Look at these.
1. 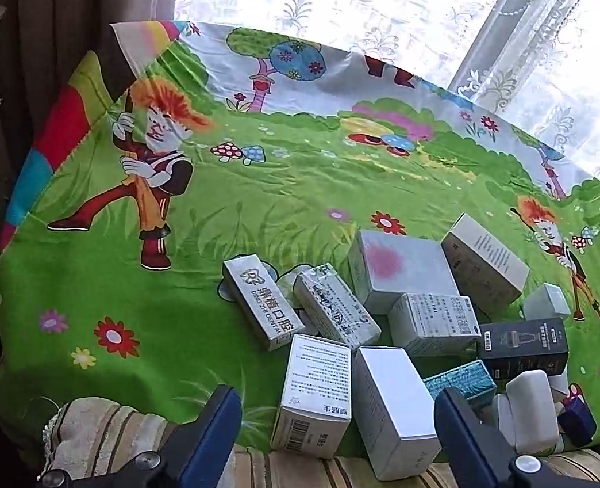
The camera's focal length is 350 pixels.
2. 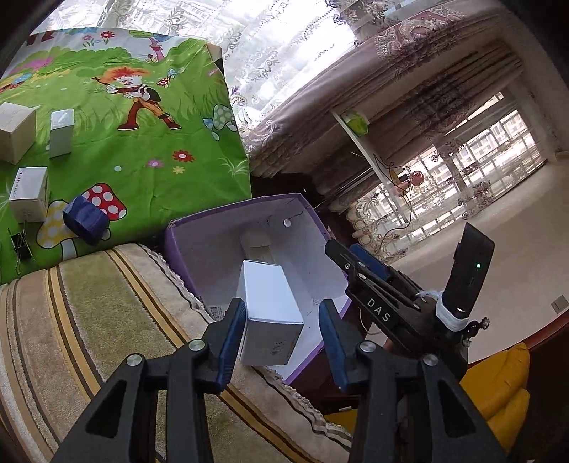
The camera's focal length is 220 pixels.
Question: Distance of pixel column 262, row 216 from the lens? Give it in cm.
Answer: 46.7 cm

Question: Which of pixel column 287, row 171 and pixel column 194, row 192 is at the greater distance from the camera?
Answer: pixel column 287, row 171

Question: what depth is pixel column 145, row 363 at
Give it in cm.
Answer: 6.5 cm

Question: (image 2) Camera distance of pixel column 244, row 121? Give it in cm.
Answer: 104.4 cm

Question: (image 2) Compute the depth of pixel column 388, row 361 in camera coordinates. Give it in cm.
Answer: 6.8 cm

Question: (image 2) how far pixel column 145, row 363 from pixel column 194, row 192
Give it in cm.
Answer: 25.1 cm

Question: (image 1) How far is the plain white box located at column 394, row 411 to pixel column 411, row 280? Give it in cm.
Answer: 13.4 cm

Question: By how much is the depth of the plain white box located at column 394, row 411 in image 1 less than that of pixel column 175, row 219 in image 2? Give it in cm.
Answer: 5.5 cm

